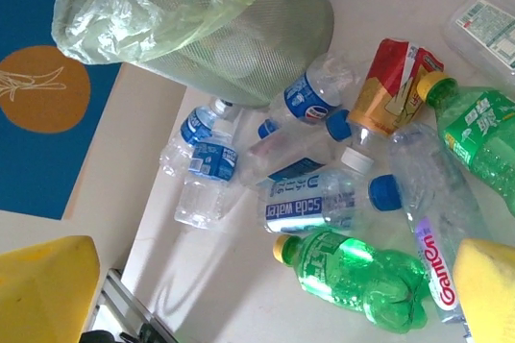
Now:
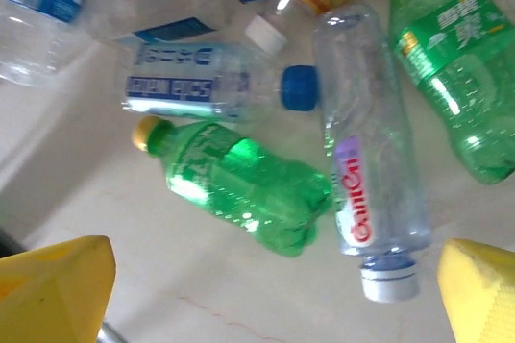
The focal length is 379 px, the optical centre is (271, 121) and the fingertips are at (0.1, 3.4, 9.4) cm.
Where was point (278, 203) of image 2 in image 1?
[378, 281]
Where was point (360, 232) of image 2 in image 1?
[447, 296]
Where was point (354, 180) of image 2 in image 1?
[433, 252]
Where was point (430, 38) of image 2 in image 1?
[462, 134]
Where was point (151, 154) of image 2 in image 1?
[287, 264]
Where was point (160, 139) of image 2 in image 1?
[292, 251]
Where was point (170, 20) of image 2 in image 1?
[290, 163]
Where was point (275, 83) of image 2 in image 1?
[366, 192]
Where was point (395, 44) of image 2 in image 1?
[444, 144]
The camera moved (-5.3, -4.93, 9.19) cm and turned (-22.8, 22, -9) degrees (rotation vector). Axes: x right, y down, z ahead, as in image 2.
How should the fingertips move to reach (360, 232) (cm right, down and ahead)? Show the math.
Same point in image 1: (447, 296)
Lens distortion: small
Corrected for the turn = (447, 296) rotated by (22.8, -22, 9) degrees = (268, 137)
Parallax in y = 137 − 232 = -95 px
Pixels from centre = 137 − 121 = 16 px
Depth = (focal length × move down − pixels from centre × move ahead) / parallax = (379 × (-4.93) − 16 × 9.19) / (-95) = (-1868.47 − 147.04) / (-95) = -2015.51 / (-95) = 21.2 cm
Right of the camera = (x − centre x) × depth / focal length = (360 − 271) × 21.2 / 379 = 5.0 cm
Down from the camera = (y − centre y) × depth / focal length = (232 − 121) × 21.2 / 379 = 6.2 cm
From the fingertips = (right, down, depth) − fingertips = (5.0, 6.2, 21.2) − (0.1, 3.4, 9.4) = (4.9, 2.8, 11.8) cm
Between the fingers? no
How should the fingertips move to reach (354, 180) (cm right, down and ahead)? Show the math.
Same point in image 1: (433, 252)
Lens distortion: small
Corrected for the turn = (433, 252) rotated by (22.8, -22, 9) degrees = (265, 101)
Parallax in x = 265 − 354 = -89 px
Pixels from centre = 265 − 271 = -6 px
Depth = (focal length × move right − pixels from centre × move ahead) / parallax = (379 × (-5.3) − (-6) × 9.19) / (-89) = (-2008.7 − (-55.14)) / (-89) = -1953.56 / (-89) = 22.0 cm
Right of the camera = (x − centre x) × depth / focal length = (354 − 271) × 22.0 / 379 = 4.8 cm
Down from the camera = (y − centre y) × depth / focal length = (180 − 121) × 22.0 / 379 = 3.4 cm
From the fingertips = (right, down, depth) − fingertips = (4.8, 3.4, 22.0) − (0.1, 3.4, 9.4) = (4.7, 0.0, 12.6) cm
Between the fingers? no
